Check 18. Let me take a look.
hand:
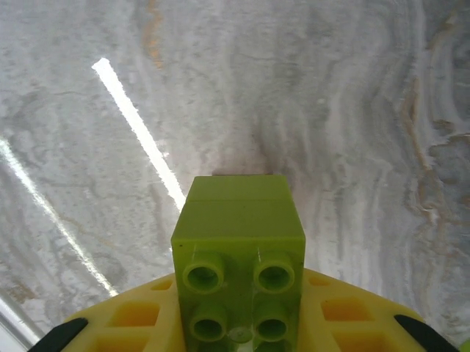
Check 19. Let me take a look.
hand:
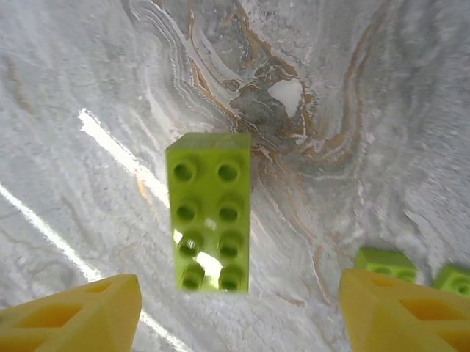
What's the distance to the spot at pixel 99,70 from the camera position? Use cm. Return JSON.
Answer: {"value_cm": 17.2}
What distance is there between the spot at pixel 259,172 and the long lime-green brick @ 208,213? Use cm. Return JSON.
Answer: {"value_cm": 8.1}
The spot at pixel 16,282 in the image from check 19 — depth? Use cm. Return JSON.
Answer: {"value_cm": 22.7}
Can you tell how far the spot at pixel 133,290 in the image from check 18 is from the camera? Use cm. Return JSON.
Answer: {"value_cm": 7.7}
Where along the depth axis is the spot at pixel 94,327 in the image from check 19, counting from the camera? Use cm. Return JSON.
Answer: {"value_cm": 6.7}
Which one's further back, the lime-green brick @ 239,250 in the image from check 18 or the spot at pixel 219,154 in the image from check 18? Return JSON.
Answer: {"value": "spot at pixel 219,154 in the image from check 18"}
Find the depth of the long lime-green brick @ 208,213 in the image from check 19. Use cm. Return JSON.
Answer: {"value_cm": 11.1}
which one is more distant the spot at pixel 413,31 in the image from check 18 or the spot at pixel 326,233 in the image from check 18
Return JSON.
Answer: {"value": "spot at pixel 326,233 in the image from check 18"}
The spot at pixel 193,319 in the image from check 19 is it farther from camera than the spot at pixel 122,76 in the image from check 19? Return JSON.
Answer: {"value": true}
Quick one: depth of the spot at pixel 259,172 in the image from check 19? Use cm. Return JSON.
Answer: {"value_cm": 18.6}
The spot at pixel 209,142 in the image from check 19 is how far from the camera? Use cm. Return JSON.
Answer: {"value_cm": 12.0}
